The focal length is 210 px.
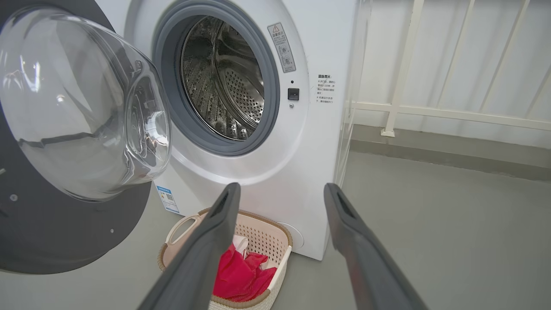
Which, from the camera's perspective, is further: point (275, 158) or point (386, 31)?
point (386, 31)

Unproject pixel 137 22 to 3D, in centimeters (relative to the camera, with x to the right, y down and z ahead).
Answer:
(-30.4, -33.6, 45.4)

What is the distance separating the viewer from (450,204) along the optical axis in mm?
819

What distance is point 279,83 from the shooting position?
404 mm

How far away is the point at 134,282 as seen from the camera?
574 mm

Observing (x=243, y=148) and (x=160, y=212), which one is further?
(x=160, y=212)

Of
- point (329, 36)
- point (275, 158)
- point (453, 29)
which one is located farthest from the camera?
point (453, 29)

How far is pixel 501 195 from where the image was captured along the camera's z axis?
2.782 ft

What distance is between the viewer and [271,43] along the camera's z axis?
14.64 inches

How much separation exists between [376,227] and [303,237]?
0.313m

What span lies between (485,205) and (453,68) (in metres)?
0.660

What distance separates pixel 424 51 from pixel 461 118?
385 millimetres

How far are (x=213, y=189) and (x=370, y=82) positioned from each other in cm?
107.4

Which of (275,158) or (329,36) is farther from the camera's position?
(275,158)

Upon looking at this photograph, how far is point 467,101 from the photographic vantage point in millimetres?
1041

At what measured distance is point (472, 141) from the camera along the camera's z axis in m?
1.129

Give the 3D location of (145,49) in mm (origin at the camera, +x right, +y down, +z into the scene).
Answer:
(-303, -289, 484)

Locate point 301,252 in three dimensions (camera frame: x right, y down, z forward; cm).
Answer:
(7.6, 22.7, 60.1)

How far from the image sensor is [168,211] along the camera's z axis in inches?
32.51

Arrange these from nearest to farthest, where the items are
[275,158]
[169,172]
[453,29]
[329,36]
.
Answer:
[329,36] → [275,158] → [169,172] → [453,29]

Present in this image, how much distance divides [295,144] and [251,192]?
0.190 metres

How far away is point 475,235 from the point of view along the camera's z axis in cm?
68.0

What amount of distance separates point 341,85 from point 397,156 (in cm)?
95.5
